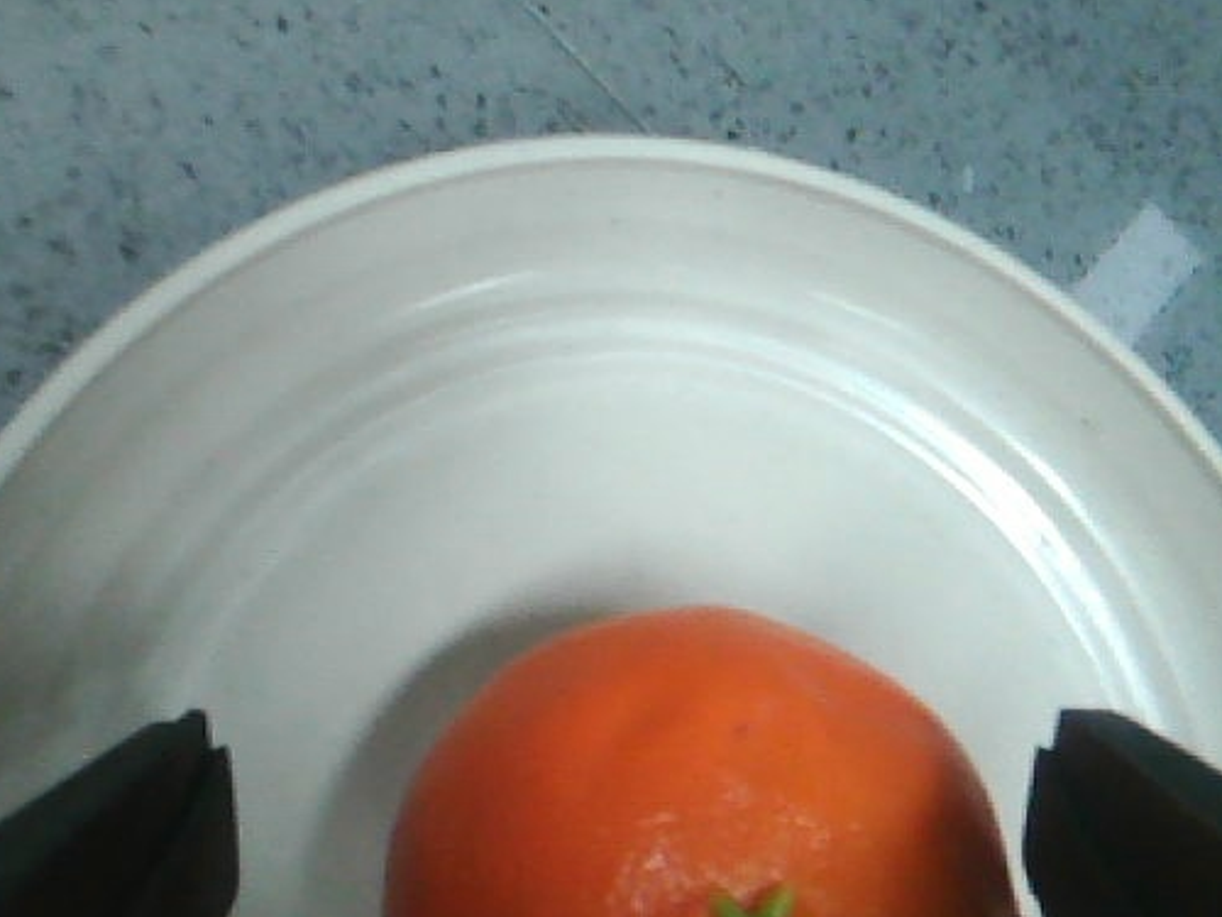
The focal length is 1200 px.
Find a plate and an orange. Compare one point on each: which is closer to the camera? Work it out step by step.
Plate: at (582, 397), depth ≈ 17.5 cm
Orange: at (707, 901), depth ≈ 10.8 cm
Comparison: 10.8 < 17.5
Closer to the camera: orange
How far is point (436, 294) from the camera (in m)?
0.16
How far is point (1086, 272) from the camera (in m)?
0.22
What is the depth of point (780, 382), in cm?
18.2
